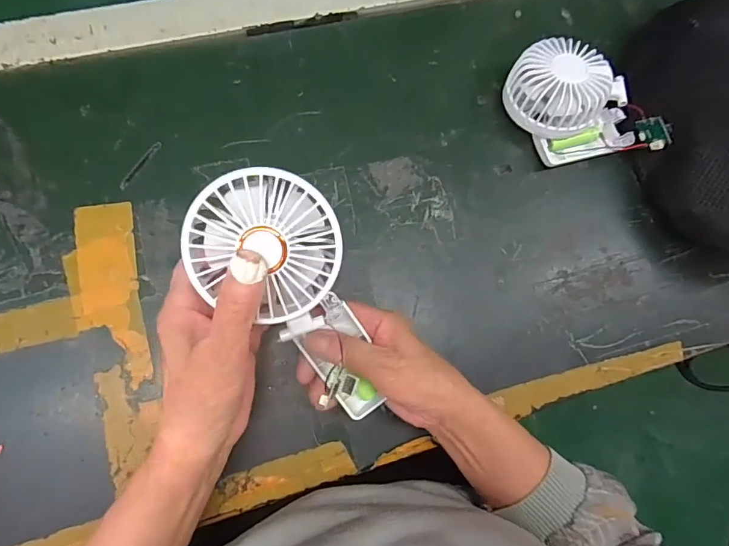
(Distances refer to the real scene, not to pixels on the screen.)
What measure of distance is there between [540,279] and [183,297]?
0.315 m

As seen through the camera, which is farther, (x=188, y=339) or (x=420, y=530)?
(x=420, y=530)

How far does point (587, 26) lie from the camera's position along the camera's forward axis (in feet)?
1.493

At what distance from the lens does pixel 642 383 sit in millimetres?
1212

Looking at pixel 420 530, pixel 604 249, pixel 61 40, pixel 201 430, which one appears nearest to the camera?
pixel 201 430

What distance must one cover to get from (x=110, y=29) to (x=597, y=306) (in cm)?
50.1

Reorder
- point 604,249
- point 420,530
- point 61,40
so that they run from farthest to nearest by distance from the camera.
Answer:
1. point 604,249
2. point 61,40
3. point 420,530

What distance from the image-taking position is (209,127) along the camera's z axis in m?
0.383

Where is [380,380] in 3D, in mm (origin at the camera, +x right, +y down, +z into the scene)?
(10, 72, 291)

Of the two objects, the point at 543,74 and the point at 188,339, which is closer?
the point at 188,339

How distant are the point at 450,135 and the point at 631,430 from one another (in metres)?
1.151

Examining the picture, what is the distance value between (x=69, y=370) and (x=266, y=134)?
25.4cm

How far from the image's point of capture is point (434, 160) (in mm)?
413

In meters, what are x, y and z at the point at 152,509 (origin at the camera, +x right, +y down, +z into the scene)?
(-0.118, 0.132, 0.236)

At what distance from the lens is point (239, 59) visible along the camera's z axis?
1.297ft

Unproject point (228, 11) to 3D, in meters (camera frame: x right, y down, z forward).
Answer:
(-0.121, -0.233, 0.389)

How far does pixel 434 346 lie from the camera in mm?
385

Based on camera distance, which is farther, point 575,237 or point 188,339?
point 575,237

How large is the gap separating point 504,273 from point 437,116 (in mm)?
162

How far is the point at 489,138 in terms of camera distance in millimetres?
425

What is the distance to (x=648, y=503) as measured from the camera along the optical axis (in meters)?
1.152

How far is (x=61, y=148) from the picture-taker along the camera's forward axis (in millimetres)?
358

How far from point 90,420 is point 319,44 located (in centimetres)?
37.7
